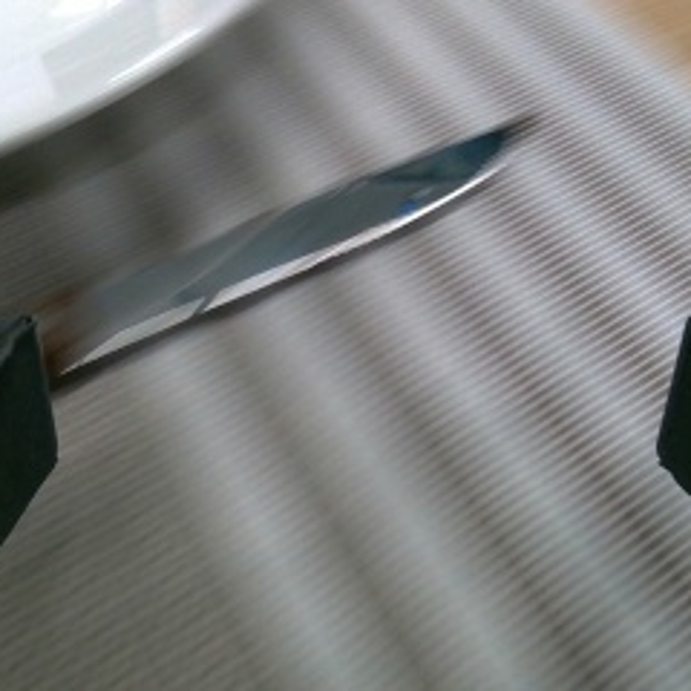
Q: How long is the blade near <292, 237>, measured along its longest visible side? Reply in plain English.
A: Somewhere around 10.8 cm.
